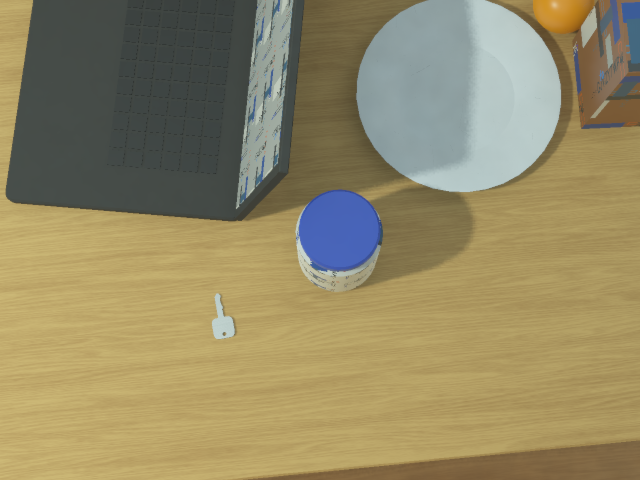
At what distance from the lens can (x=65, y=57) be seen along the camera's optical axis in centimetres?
110.3

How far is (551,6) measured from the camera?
42.24 inches

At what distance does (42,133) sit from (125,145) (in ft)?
0.28

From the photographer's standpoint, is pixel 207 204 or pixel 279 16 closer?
pixel 279 16

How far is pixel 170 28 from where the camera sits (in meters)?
1.11

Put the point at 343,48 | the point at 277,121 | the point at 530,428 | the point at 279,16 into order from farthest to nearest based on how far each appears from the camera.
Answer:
the point at 343,48, the point at 530,428, the point at 279,16, the point at 277,121

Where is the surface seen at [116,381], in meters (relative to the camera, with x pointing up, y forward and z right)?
(-0.140, 1.052, -0.201)

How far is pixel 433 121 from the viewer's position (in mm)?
1098

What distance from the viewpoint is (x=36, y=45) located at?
110.5 centimetres

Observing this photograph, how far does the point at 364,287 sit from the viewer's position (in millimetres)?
1070

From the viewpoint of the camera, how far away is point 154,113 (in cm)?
109.0

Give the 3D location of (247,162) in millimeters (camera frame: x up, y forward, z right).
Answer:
(75, 1030, -70)

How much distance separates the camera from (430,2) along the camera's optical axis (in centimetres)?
110.7

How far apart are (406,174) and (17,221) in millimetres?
398

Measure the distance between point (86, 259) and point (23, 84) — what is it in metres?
0.20

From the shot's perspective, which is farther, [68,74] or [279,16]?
[68,74]

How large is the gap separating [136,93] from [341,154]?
0.723ft
